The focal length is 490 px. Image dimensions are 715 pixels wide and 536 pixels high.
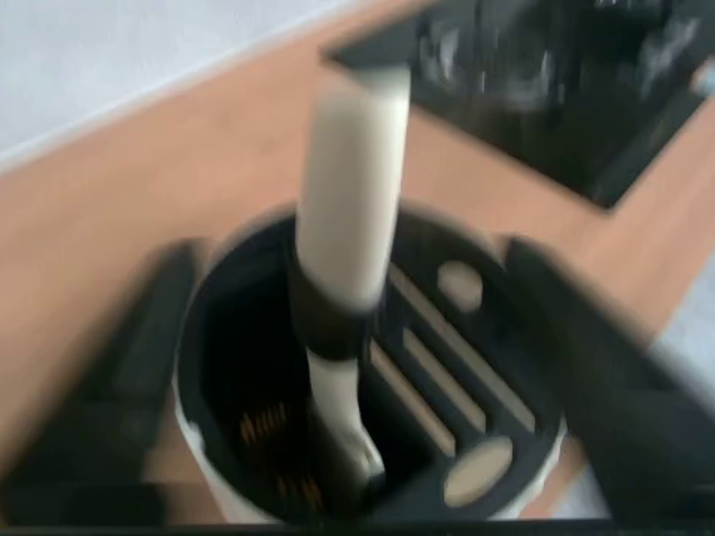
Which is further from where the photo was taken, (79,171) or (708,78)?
(708,78)

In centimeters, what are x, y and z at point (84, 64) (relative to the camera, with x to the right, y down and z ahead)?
(-27.1, -20.2, 45.8)

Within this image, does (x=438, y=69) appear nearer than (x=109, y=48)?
No

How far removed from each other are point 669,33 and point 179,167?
748mm

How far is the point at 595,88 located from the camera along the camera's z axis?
65.1cm

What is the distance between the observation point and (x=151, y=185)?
45.5cm

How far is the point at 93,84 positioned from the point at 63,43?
51 mm

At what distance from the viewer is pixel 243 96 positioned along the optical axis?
0.564 m

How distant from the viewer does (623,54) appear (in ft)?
2.345

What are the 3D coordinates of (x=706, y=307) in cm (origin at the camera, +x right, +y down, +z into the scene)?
(100.1, 11.4, 147.3)

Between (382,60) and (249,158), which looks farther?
(382,60)

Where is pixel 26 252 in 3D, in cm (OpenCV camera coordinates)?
(-28.2, -1.4, 38.7)

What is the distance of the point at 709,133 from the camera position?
24.42 inches

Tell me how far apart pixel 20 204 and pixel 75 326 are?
0.158 meters

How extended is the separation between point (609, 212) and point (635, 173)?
0.266 ft

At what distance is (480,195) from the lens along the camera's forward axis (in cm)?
49.6

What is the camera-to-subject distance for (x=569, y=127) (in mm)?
590

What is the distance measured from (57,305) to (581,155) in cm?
54.3

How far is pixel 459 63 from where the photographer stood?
2.129 ft

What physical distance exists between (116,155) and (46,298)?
0.180m

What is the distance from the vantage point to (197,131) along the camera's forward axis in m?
0.514
